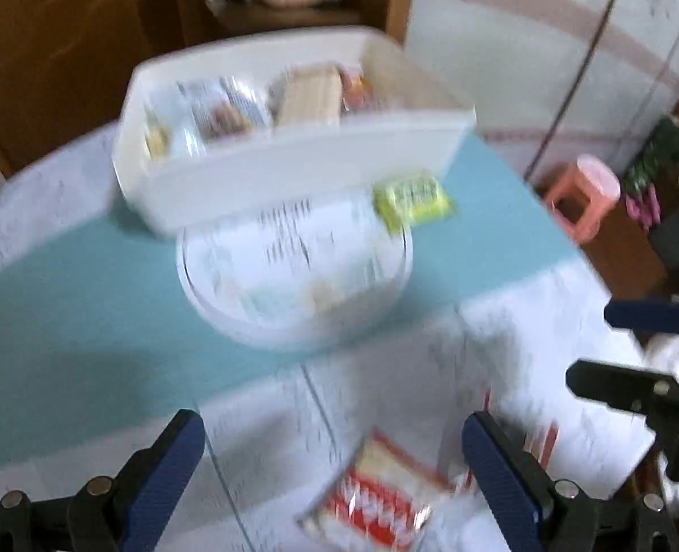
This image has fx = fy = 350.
Prompt: Report the depth value at the green-yellow pack at <414, 199>. (Unit: millimetres)
Response: 309

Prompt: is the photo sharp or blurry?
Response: pretty blurry

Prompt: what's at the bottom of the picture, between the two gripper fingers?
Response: it's a red and white snack-style packet with white lettering on it.

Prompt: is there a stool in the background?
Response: yes, a small one

